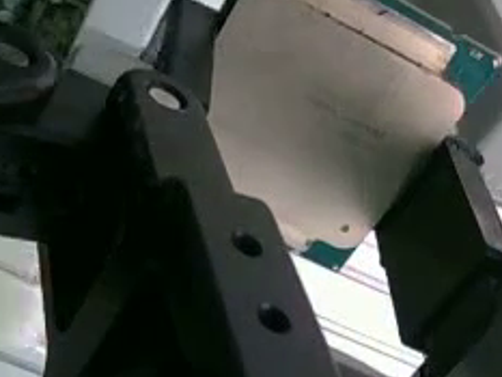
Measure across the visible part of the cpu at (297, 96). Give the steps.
Actual span ≈ 4.2 cm
Edge pixels: (213, 49), (420, 165)
Span in pixels = √((420 - 213)² + (165 - 49)²) = 237 px
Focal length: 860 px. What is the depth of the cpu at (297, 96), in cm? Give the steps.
Distance from the camera = focal length × actual span / span in pixels = 860 × 4.2 / 237 = 15.2 cm
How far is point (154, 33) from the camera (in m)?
0.22
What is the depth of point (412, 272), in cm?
14.5
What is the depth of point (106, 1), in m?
0.21
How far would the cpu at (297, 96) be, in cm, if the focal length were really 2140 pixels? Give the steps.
Distance from the camera = focal length × actual span / span in pixels = 2140 × 4.2 / 237 = 37.9 cm
